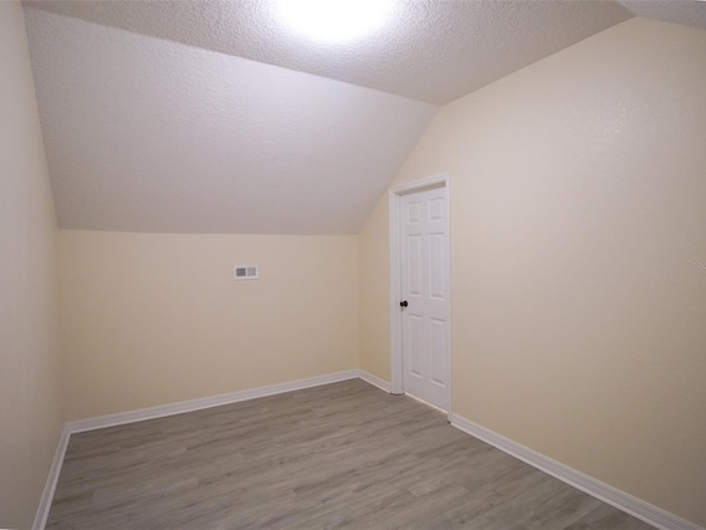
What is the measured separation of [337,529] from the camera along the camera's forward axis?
1.88 meters

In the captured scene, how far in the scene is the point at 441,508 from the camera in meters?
2.05

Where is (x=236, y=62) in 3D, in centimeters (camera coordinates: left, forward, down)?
(76, 228, -131)

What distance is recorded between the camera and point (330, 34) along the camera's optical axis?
80.4 inches

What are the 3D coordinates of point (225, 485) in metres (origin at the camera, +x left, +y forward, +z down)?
(0.81, 2.24, 1.40)

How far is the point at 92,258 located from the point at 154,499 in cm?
202

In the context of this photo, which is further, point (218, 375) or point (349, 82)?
point (218, 375)

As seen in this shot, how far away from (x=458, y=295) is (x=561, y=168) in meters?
1.21

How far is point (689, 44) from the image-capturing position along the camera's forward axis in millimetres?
1799

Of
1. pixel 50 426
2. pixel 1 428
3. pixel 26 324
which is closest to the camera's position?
pixel 1 428

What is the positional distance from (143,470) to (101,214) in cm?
202

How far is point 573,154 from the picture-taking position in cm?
226

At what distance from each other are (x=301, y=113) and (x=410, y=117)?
98cm

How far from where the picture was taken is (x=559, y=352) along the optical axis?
7.76ft

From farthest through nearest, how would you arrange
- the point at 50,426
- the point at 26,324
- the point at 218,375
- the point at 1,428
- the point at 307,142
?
the point at 218,375 > the point at 307,142 > the point at 50,426 > the point at 26,324 > the point at 1,428

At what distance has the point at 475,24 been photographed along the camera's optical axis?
199 centimetres

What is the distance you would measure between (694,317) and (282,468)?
8.25 feet

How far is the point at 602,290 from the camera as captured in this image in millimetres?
2155

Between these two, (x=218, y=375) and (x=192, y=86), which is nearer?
(x=192, y=86)

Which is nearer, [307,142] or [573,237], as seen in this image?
[573,237]

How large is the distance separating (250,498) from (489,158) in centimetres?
282

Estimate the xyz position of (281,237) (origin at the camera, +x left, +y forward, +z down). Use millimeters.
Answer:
(787, 3866, -306)

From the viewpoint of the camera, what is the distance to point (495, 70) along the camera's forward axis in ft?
8.28
